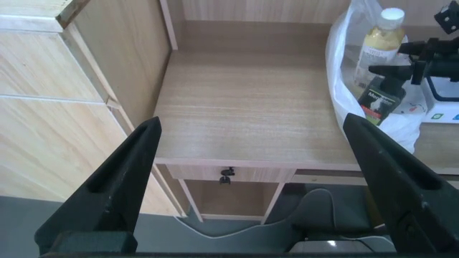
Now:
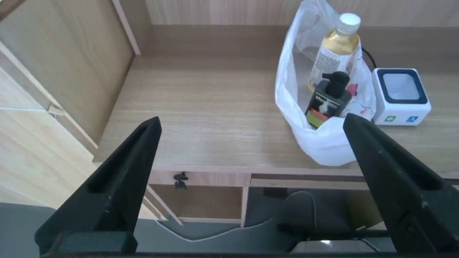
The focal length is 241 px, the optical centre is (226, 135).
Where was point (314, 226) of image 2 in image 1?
[333, 224]
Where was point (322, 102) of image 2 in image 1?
[375, 98]
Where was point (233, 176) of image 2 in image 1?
[277, 172]
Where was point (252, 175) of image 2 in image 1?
[297, 171]
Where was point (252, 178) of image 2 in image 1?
[296, 173]
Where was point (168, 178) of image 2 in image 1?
[213, 173]
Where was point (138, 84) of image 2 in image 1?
[179, 80]
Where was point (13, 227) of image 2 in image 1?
[32, 223]
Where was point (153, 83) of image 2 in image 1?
[194, 78]
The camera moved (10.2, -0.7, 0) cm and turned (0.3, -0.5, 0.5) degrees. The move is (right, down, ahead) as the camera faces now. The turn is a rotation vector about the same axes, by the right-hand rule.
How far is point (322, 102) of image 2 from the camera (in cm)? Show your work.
In image 1: (375, 98)
Lens distortion: small
Corrected for the turn = (375, 98) rotated by (-0.3, 0.5, -0.5) degrees = (377, 98)
Shift in x = 377 - 322 = 55 px
Pixels from centre = 377 - 226 = 151 px
Depth = (focal length * move right - pixels from centre * move ahead) / shift = (241 * 10.2 - 151 * 0) / 55 = (2458.2 - 0) / 55 = 2458.2 / 55 = 44.7 cm
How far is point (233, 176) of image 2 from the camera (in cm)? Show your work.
In image 1: (277, 172)
Lens distortion: small
Corrected for the turn = (277, 172) rotated by (-0.3, 0.5, -0.5) degrees = (280, 173)
Shift in x = 280 - 233 = 47 px
Pixels from centre = 280 - 226 = 54 px
Depth = (focal length * move right - pixels from centre * move ahead) / shift = (241 * 10.2 - 54 * 0) / 47 = (2458.2 - 0) / 47 = 2458.2 / 47 = 52.3 cm
